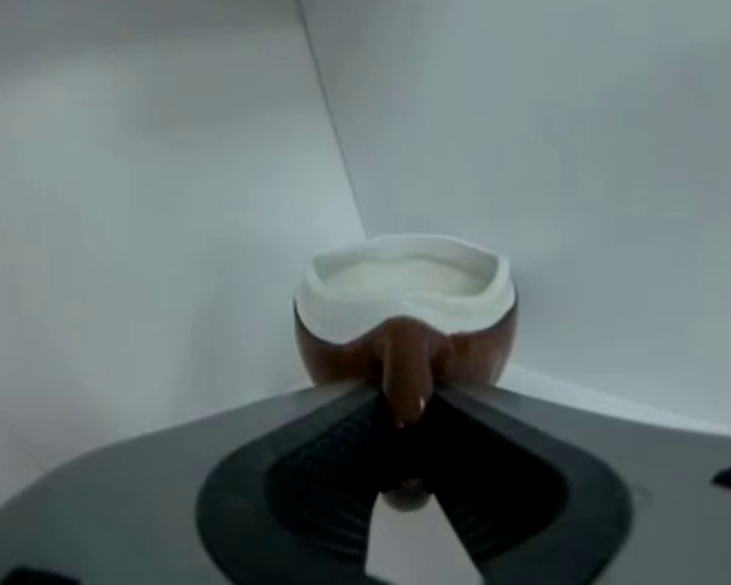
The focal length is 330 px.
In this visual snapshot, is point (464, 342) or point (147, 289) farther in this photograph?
point (147, 289)

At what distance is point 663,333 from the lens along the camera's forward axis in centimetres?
11.0

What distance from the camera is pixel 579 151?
0.336ft

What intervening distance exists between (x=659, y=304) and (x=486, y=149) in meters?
0.10

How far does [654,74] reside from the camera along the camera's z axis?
0.07 m

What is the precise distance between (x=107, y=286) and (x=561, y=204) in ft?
0.78

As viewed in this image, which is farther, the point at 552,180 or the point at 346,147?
the point at 346,147

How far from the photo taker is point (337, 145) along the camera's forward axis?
0.755ft

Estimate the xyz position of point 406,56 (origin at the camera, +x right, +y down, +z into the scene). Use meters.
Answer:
(0.019, -0.119, 0.141)

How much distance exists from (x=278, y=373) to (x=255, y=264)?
8.2 centimetres

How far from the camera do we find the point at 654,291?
0.10m

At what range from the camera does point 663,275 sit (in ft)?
0.33

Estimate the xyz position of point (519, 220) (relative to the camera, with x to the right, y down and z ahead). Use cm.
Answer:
(7.1, -3.1, 14.1)

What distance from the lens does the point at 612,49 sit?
7.3 centimetres

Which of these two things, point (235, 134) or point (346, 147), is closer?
point (235, 134)

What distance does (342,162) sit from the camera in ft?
0.77

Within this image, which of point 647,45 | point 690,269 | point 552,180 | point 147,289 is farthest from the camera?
point 147,289

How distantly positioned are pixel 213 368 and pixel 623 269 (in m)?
0.24

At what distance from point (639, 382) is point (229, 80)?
0.931 feet

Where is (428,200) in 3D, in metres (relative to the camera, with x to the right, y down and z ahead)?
(0.036, -0.052, 0.183)

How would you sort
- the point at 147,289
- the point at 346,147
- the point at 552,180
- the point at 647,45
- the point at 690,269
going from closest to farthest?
the point at 647,45
the point at 690,269
the point at 552,180
the point at 147,289
the point at 346,147

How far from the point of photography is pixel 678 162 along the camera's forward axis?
76 millimetres

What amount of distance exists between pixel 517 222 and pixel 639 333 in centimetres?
7.4
